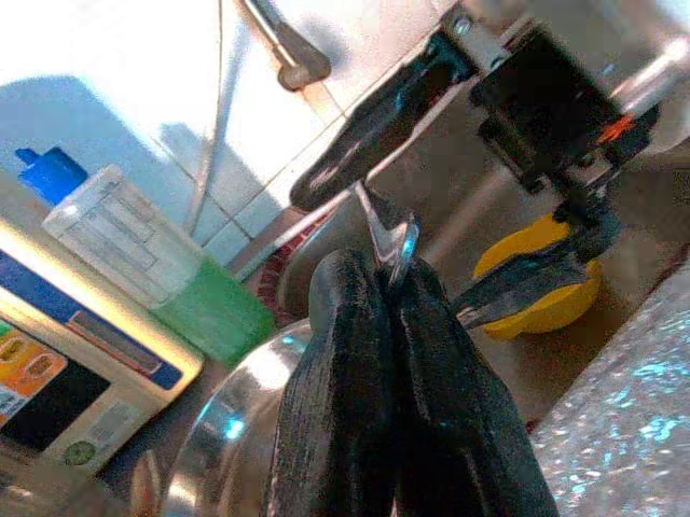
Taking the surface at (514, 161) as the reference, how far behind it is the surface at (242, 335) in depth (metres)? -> 0.193 meters
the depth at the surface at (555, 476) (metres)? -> 0.158 meters
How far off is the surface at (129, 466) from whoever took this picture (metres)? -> 0.335 meters
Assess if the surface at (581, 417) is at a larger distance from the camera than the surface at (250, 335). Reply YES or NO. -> NO
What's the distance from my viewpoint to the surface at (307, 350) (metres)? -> 0.073 meters
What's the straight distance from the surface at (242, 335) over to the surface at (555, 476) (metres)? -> 0.251 meters
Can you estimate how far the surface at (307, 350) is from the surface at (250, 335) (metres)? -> 0.294 meters
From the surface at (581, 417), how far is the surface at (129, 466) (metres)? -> 0.325 meters
